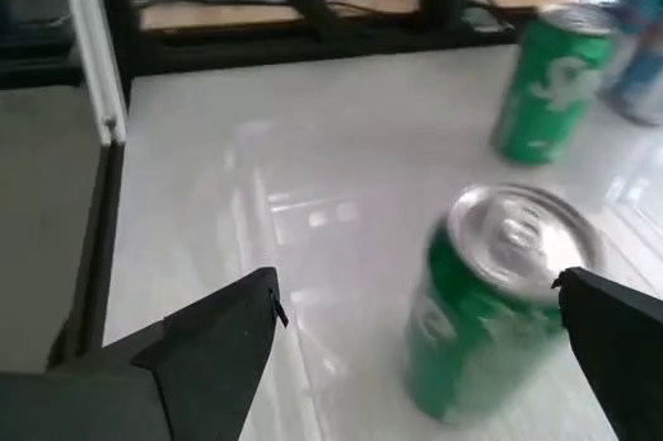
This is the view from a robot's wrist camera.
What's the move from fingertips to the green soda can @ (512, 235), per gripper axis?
Right 3.2 cm, up 0.0 cm and forward 3.1 cm.
